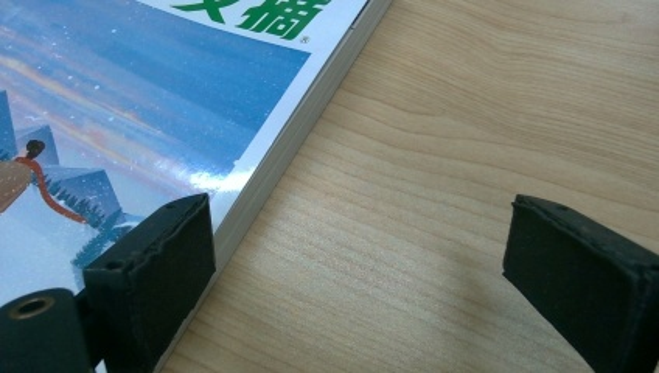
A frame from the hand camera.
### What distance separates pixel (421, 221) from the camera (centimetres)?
12.2 cm.

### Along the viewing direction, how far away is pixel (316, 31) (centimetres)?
13.6 cm.

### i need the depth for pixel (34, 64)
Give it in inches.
5.6 in.

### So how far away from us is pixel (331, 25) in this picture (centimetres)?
13.6 cm.

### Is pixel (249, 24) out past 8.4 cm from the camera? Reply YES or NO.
YES.

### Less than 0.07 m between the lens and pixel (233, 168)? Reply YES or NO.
NO.

